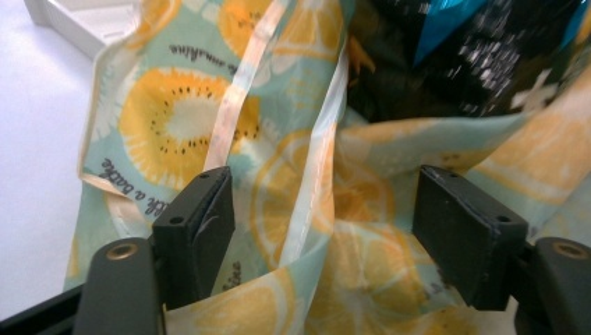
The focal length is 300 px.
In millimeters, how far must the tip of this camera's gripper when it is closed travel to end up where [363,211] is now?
22

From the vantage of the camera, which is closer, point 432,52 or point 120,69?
point 432,52

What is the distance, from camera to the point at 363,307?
107mm

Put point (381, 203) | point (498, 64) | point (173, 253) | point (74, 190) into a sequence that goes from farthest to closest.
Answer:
1. point (74, 190)
2. point (381, 203)
3. point (498, 64)
4. point (173, 253)

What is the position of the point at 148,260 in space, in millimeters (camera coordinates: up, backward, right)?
(-18, -57, -28)

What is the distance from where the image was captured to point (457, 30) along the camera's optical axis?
90mm

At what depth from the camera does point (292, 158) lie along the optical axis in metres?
0.120

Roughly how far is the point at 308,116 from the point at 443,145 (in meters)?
0.052

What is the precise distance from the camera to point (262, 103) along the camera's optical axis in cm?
12.5

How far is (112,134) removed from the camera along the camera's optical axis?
107 mm

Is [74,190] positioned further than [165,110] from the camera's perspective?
Yes

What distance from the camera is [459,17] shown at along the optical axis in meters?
0.088

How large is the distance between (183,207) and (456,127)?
8.1 centimetres

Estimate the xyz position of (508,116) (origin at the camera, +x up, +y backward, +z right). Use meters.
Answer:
(0.017, -0.097, 0.069)

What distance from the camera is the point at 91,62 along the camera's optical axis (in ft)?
0.859

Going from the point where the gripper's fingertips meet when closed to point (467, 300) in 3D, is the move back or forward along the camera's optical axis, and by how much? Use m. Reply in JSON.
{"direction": "back", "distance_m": 0.043}

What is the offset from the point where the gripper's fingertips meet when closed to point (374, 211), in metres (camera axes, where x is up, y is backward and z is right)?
(-0.009, -0.002, 0.021)

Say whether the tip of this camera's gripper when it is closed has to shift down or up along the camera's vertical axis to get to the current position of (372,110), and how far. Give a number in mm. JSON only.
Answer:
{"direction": "up", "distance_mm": 30}

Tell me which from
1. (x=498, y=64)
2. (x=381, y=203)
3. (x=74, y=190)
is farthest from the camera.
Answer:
(x=74, y=190)

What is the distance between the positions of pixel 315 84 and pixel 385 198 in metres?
0.053

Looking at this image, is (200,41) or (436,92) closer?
(436,92)

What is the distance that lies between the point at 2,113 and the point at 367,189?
0.247m

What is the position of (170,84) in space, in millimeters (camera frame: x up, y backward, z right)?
(35, -128, -53)

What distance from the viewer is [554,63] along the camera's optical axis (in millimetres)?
91

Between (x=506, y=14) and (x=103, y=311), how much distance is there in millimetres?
119

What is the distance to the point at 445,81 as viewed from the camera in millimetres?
97

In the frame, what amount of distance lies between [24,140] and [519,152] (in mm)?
265
